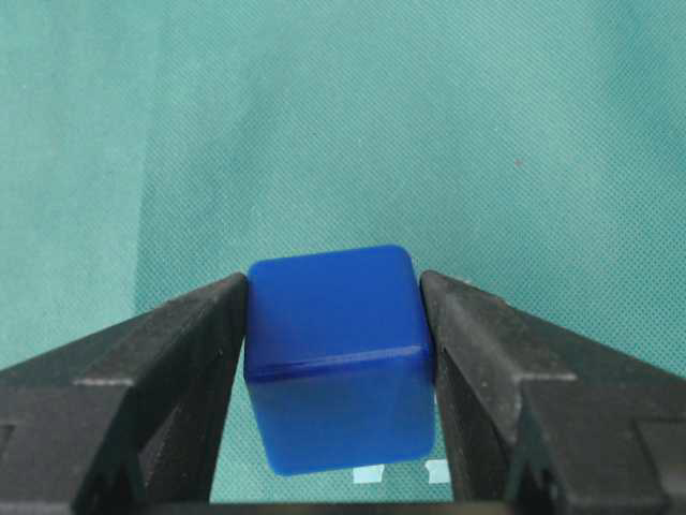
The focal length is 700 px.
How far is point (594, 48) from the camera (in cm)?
23.5
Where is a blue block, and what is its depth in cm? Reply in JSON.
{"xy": [339, 370], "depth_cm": 13.6}
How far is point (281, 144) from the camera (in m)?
0.237
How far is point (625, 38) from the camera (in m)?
0.235
